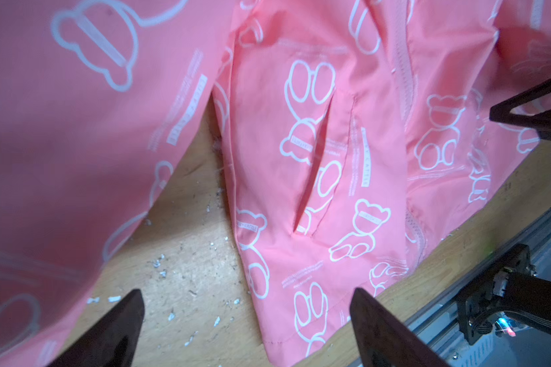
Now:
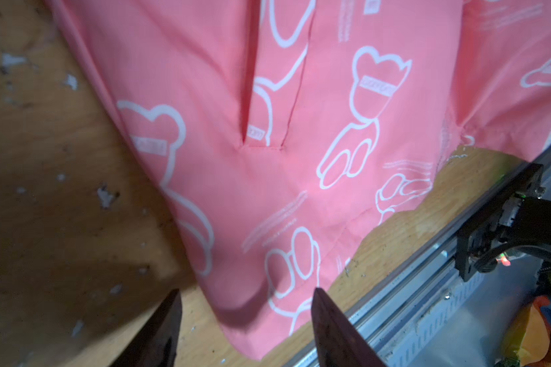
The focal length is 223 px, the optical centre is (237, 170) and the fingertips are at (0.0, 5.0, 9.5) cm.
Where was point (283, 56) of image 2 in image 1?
[321, 200]
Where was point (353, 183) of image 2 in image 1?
[353, 262]
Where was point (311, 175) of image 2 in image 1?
[325, 252]
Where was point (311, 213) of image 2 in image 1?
[324, 275]
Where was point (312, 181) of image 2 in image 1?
[326, 255]
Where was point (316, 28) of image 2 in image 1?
[337, 189]
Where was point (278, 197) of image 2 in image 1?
[304, 261]
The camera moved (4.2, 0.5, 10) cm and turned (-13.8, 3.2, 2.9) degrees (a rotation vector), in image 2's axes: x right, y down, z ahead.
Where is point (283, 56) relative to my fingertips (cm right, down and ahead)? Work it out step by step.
In image 1: (321, 200)
Lens distortion: small, but non-square pixels can throw off triangulation
Estimated depth ≈ 7.8 cm
Right of the camera ≈ 1.6 cm
Down from the camera ≈ -3.8 cm
Offset = (right, down, depth) − fingertips = (1.6, -3.8, 7.8) − (0.0, 5.0, 9.5) = (1.6, -8.8, -1.7) cm
Would closing now pinch that exact spot? no
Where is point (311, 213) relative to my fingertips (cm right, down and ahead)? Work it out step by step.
In image 1: (324, 275)
Lens distortion: small, but non-square pixels can throw off triangulation
Estimated depth ≈ 11.2 cm
Right of the camera ≈ 3.7 cm
Down from the camera ≈ 2.0 cm
Offset = (right, down, depth) − fingertips = (3.7, 2.0, 11.2) − (0.0, 5.0, 9.5) = (3.7, -3.0, 1.7) cm
Would closing now pinch that exact spot? no
